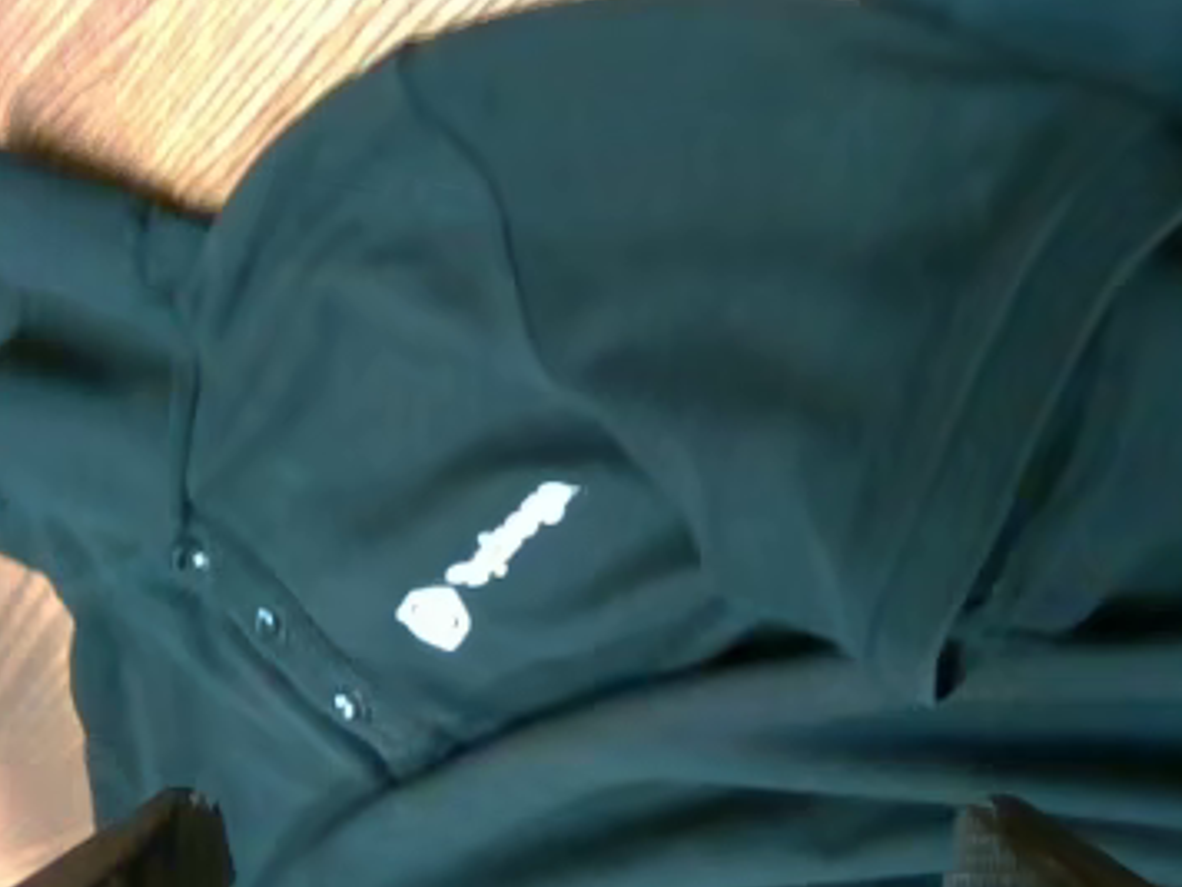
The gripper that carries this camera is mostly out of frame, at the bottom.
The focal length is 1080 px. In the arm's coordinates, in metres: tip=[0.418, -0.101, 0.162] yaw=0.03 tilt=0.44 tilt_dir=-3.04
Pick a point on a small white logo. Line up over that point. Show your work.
Small white logo: at (436, 612)
Going straight down, the gripper lands at: (921, 310)
Error right in the picture ≈ -0.132 m
Error up in the picture ≈ -0.118 m
Picture right, in the arm's axes = (cos(yaw), sin(yaw)) = (cos(0.03), sin(0.03)) = (1.000, 0.030)
Picture up, in the arm's axes = (-sin(yaw), cos(yaw)) = (-0.030, 1.000)
Move = error right · picture right + error up · picture up = -0.132 · (1.000, 0.030) + (-0.118) · (-0.030, 1.000) = (-0.128, -0.122) m
Target = tip + move = (0.418, -0.101) + (-0.128, -0.122) = (0.290, -0.223) m
Distance to move = √((-0.128)² + (-0.122)²) = 0.177 m
Already lined up (within 0.02 m)? 0.177 ≥ 0.02, so no
